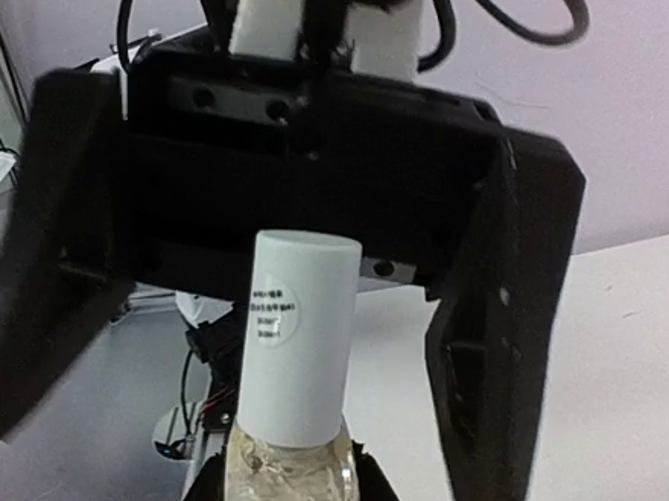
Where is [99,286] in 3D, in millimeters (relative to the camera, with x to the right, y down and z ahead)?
(-59, 10, 123)

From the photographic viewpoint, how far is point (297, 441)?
0.252 ft

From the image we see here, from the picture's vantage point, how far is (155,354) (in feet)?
2.60

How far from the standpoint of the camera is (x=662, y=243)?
774 millimetres

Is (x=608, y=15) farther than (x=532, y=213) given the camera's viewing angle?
Yes

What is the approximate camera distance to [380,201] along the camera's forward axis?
0.14m

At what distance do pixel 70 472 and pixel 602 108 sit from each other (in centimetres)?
91.4

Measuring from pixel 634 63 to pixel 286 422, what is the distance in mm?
771

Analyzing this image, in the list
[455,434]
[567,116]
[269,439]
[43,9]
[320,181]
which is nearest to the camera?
[269,439]

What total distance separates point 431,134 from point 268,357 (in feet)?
0.23

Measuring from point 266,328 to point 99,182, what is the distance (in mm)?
59

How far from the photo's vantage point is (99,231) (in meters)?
0.12

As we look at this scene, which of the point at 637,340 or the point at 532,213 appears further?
the point at 637,340

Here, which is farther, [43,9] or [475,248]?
[43,9]

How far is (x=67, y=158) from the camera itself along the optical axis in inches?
3.77

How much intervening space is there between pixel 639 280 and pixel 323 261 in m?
0.81

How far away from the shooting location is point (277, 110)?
0.13 m

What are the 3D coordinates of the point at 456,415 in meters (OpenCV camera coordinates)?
(0.028, 0.038, 0.113)

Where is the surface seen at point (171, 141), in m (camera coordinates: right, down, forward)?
(-0.043, -0.029, 0.132)

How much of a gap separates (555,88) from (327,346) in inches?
27.80

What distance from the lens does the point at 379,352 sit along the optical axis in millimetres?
722

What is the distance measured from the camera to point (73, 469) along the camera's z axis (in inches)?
24.39

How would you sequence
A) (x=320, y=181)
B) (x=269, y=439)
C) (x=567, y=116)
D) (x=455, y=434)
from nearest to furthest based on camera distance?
(x=269, y=439) < (x=455, y=434) < (x=320, y=181) < (x=567, y=116)
